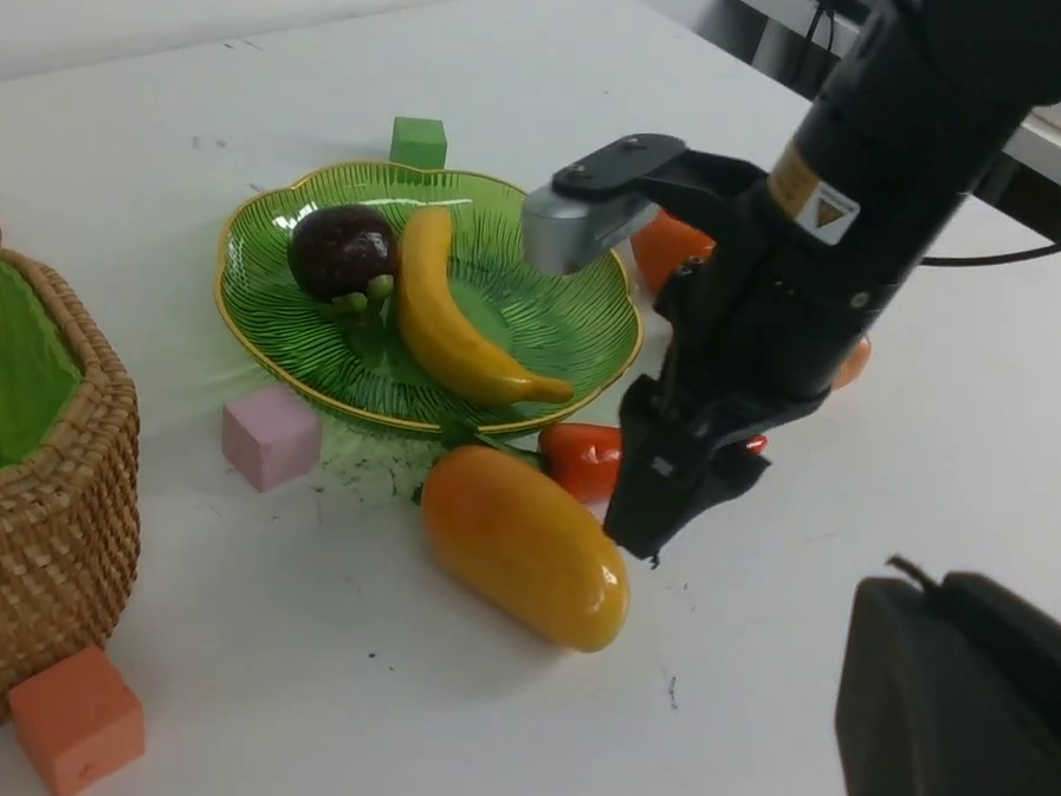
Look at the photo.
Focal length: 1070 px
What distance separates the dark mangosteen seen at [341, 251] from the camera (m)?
Approx. 0.587 meters
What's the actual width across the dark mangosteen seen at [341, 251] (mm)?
Approx. 61 millimeters
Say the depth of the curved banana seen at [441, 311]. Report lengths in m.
Approx. 0.577 meters
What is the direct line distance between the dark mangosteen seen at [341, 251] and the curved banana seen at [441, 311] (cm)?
Approx. 6.6 centimeters
